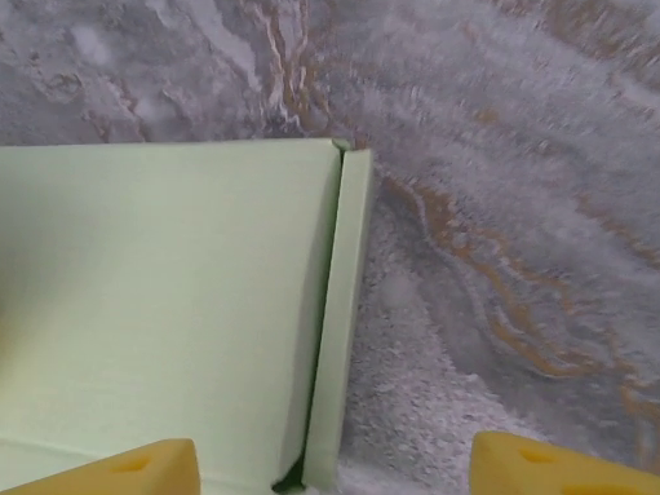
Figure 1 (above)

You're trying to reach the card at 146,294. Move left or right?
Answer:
left
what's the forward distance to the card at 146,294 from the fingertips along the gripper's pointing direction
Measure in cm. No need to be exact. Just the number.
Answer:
6
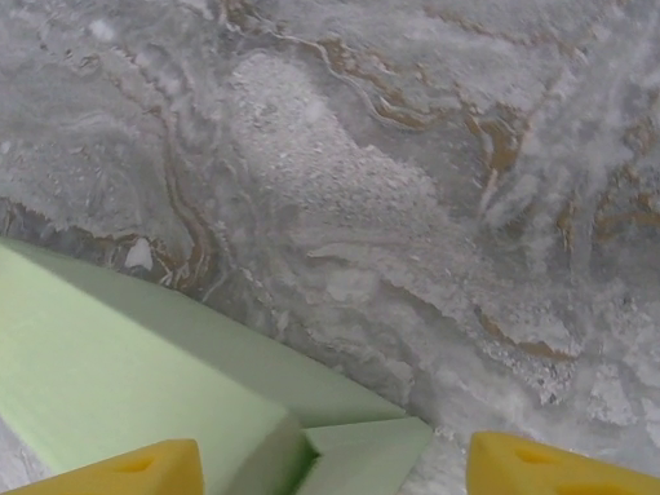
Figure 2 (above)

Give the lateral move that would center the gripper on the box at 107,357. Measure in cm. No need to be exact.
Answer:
left 6
